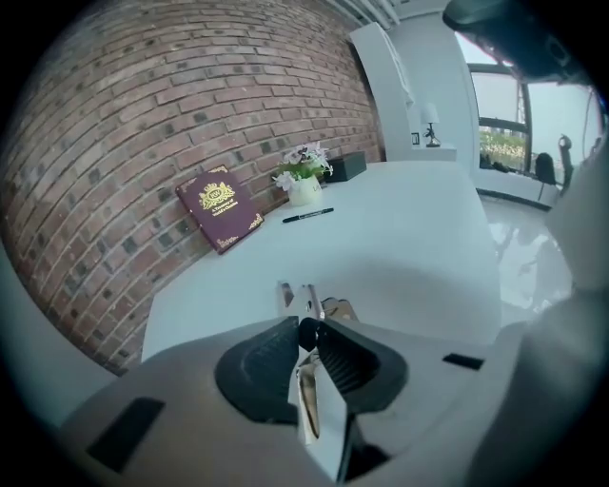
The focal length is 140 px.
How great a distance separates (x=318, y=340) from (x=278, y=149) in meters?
0.620

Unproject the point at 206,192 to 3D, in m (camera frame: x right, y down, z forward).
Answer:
(-0.268, -0.139, 0.327)

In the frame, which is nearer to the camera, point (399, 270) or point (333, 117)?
point (399, 270)

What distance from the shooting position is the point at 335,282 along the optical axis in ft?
0.612

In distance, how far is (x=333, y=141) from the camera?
2.280ft

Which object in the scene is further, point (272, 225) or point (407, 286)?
point (272, 225)

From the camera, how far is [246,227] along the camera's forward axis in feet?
1.230

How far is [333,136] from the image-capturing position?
68.5 cm

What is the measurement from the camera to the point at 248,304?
0.647 feet

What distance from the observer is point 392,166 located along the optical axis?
583 millimetres

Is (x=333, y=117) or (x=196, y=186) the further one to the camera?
(x=333, y=117)

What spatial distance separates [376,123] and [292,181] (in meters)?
1.250

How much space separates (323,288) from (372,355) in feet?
0.434

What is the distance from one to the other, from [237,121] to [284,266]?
20.41 inches

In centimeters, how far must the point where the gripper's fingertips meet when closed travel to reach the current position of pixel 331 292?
7.0

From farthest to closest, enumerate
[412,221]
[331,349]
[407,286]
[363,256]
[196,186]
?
1. [196,186]
2. [412,221]
3. [363,256]
4. [407,286]
5. [331,349]

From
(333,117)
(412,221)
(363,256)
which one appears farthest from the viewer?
(333,117)

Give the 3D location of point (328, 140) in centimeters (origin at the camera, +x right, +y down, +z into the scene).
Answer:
(12.2, -56.3, 66.8)

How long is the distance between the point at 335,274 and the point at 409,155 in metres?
1.346

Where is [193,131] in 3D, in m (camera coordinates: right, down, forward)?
(-0.339, -0.341, 0.298)

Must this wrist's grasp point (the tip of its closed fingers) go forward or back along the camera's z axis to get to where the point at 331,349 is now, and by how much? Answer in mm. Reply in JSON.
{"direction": "back", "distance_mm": 28}

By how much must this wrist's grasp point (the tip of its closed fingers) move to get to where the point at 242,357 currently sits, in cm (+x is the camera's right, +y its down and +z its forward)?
(-3.6, -0.3, -5.9)

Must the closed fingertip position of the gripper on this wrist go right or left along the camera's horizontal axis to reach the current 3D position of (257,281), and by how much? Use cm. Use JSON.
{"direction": "left", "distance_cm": 9.1}

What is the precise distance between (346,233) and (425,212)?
0.176 meters

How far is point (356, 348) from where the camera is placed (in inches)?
2.45

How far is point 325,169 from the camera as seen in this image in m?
0.437

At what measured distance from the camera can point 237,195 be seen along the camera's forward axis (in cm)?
37.4
